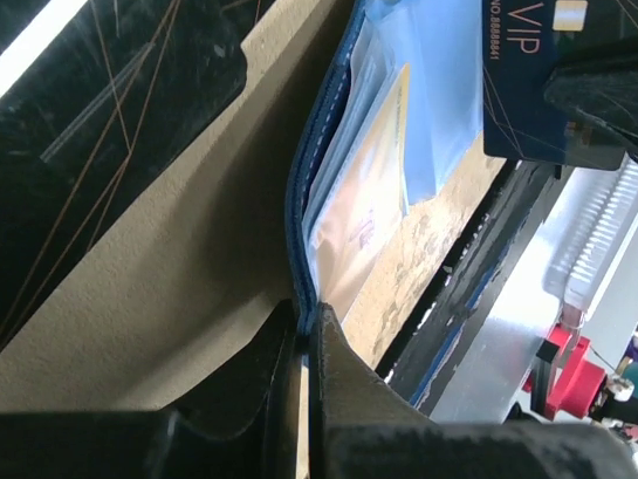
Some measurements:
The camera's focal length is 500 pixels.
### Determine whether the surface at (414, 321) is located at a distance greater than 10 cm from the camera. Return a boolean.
True

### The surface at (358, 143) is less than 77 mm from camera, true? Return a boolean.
False

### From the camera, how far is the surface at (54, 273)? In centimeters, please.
Close to 6.9 cm.

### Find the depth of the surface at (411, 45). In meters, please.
Close to 0.145 m.

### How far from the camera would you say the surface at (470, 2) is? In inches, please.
6.3 in, roughly.

